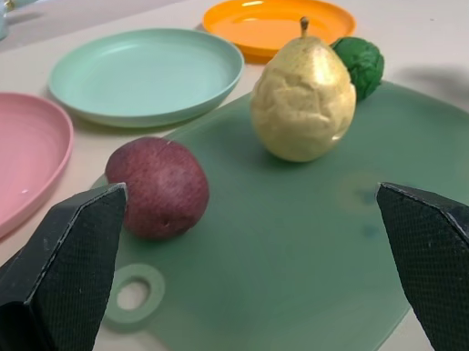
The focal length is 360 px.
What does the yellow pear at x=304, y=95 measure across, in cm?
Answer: About 6.7 centimeters.
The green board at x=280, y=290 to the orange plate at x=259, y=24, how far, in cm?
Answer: About 40.4 centimeters.
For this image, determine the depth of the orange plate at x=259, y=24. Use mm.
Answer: About 495 millimeters.
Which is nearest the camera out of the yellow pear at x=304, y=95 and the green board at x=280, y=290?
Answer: The green board.
